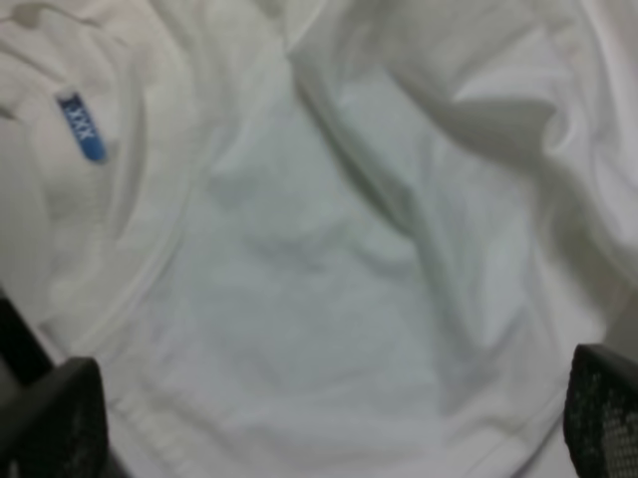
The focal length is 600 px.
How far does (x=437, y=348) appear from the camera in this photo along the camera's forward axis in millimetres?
264

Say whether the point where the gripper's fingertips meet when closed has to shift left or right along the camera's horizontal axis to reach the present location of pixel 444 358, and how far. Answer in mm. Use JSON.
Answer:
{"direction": "right", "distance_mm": 51}

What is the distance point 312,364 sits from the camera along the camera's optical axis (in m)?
0.27

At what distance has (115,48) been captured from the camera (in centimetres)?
29.2

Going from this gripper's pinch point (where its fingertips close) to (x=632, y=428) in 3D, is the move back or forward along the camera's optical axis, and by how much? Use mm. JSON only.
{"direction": "back", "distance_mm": 23}

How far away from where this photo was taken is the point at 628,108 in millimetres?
279

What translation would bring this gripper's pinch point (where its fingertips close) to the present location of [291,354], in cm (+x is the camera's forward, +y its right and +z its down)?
(14.6, -1.6, 1.9)

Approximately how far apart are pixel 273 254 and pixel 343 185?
4.5cm

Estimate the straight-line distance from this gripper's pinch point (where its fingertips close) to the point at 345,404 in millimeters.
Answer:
148

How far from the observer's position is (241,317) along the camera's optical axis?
0.27m

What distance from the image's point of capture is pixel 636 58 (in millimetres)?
283

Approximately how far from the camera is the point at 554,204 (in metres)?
0.27

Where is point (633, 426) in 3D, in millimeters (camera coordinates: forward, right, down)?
(97, 51, 29)

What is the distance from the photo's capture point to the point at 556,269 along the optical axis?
0.27 m

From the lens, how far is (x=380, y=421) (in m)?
0.26

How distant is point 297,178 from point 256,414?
0.11 m

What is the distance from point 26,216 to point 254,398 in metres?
0.14

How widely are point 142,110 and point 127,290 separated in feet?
0.29

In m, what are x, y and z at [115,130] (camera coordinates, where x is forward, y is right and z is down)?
(0.291, -0.097, -0.054)

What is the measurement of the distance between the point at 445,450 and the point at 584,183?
0.13 meters

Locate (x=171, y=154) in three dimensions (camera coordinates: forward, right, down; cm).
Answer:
(28.2, -6.8, -4.1)

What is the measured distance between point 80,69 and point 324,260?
0.15m
